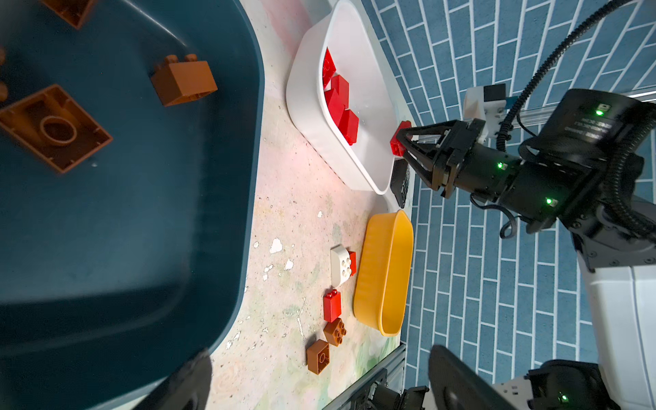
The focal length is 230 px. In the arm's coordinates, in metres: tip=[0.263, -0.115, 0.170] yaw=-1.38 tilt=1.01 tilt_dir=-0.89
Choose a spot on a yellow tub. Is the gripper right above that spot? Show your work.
Yellow tub: pixel (383, 275)
Going straight down, the gripper lands at: (156, 286)
Gap right in the image ≈ 0.349 m
Gap up in the image ≈ -0.059 m (as if seen from straight overhead; perspective puts the point's pixel above the landing spot)
Image right, in the arm's axes = (cos(yaw), sin(yaw)) = (cos(-1.38), sin(-1.38)) = (0.190, -0.982)
Image up, in the arm's axes = (-sin(yaw), cos(yaw)) = (0.982, 0.190)
Move = gap right · image right + gap up · image up = 0.349 · (0.190, -0.982) + (-0.059) · (0.982, 0.190) = (0.008, -0.354) m
New position = tip + move = (0.263, -0.115) + (0.008, -0.354) = (0.271, -0.469) m
Distance to move = √(0.008² + (-0.354)²) = 0.354 m
Lined up (within 0.02 m)? 0.354 ≥ 0.02, so no
